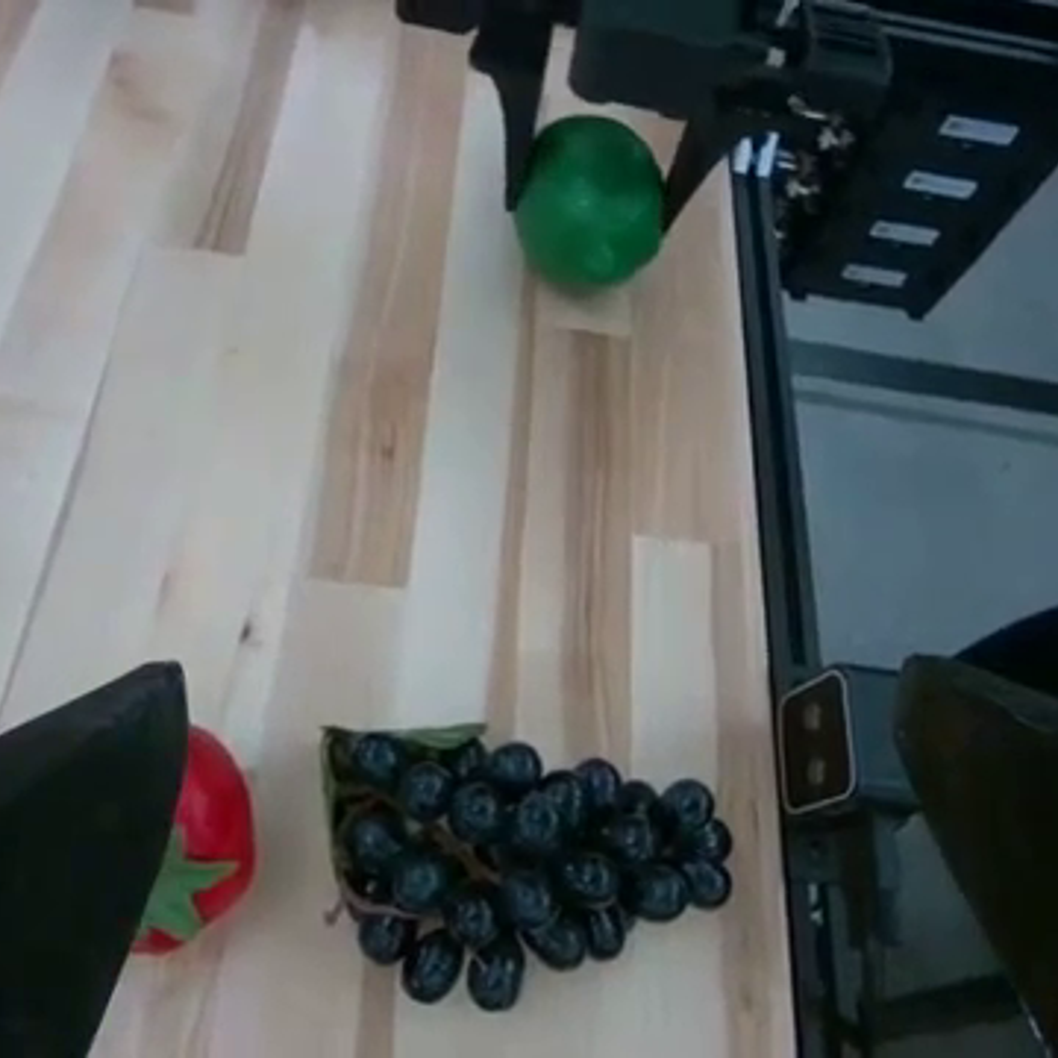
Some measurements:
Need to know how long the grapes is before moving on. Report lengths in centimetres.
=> Approximately 12.2 cm
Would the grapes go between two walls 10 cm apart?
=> Yes
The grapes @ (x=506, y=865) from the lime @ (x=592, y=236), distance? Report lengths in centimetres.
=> Approximately 25.9 cm
